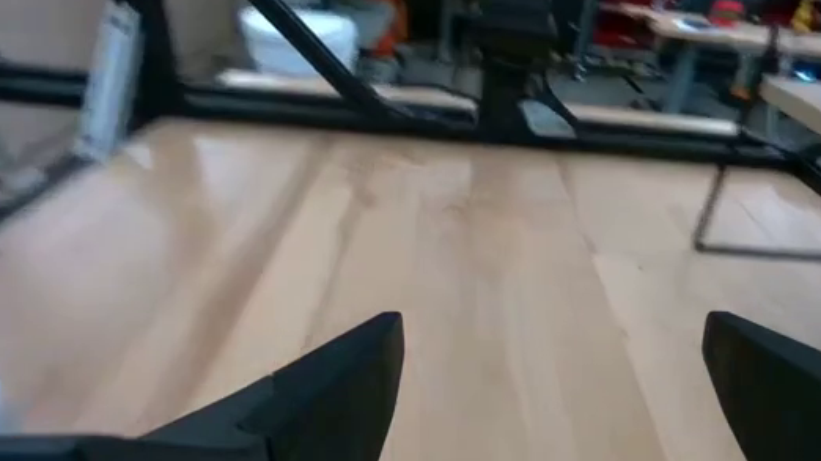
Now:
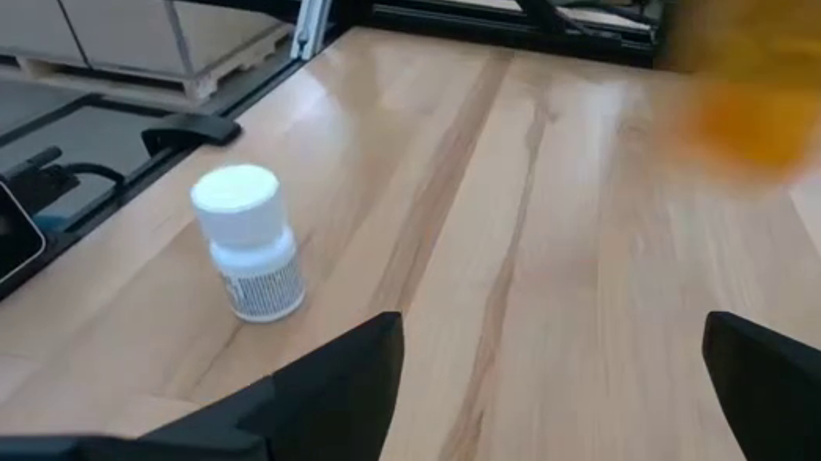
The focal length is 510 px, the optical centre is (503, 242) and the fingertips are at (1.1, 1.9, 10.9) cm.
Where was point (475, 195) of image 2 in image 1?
[274, 294]
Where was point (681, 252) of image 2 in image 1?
[484, 332]
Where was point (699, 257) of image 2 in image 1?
[501, 335]
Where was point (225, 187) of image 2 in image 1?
out of view
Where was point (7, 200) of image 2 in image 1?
out of view
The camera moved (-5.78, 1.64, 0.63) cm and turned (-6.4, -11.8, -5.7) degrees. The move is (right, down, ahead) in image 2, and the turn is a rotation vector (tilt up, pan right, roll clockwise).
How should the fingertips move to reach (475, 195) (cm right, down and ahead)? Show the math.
Match in image 1: (274, 294)
Lens distortion: small
With the camera's turn undone = (274, 294) rotated by (6.4, 11.8, 5.7) degrees = (390, 219)
Parallax in x = 390 - 475 = -85 px
Pixels from centre = 390 - 503 = -113 px
Depth = (focal length * move right - pixels from centre * move ahead) / parallax = (510 * (-5.78) - (-113) * 0.63) / (-85) = (-2947.8 - (-71.19)) / (-85) = -2876.61 / (-85) = 33.8 cm
Right of the camera = (x - centre x) * depth / focal length = (475 - 503) * 33.8 / 510 = -1.9 cm
Down from the camera = (y - centre y) * depth / focal length = (195 - 242) * 33.8 / 510 = -3.1 cm
From the fingertips = (right, down, depth) - fingertips = (-1.9, -3.1, 33.8) - (1.1, 1.9, 10.9) = (-3.0, -5.0, 22.9) cm
Between the fingers? no
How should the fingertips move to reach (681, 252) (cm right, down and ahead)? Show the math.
Match in image 1: (484, 332)
Lens distortion: small
With the camera's turn undone = (484, 332) rotated by (6.4, 11.8, 5.7) degrees = (583, 278)
Parallax in x = 583 - 681 = -98 px
Pixels from centre = 583 - 503 = 80 px
Depth = (focal length * move right - pixels from centre * move ahead) / parallax = (510 * (-5.78) - 80 * 0.63) / (-98) = (-2947.8 - 50.4) / (-98) = -2998.2 / (-98) = 30.6 cm
Right of the camera = (x - centre x) * depth / focal length = (681 - 503) * 30.6 / 510 = 10.7 cm
Down from the camera = (y - centre y) * depth / focal length = (252 - 242) * 30.6 / 510 = 0.6 cm
From the fingertips = (right, down, depth) - fingertips = (10.7, 0.6, 30.6) - (1.1, 1.9, 10.9) = (9.6, -1.3, 19.7) cm
Between the fingers? no
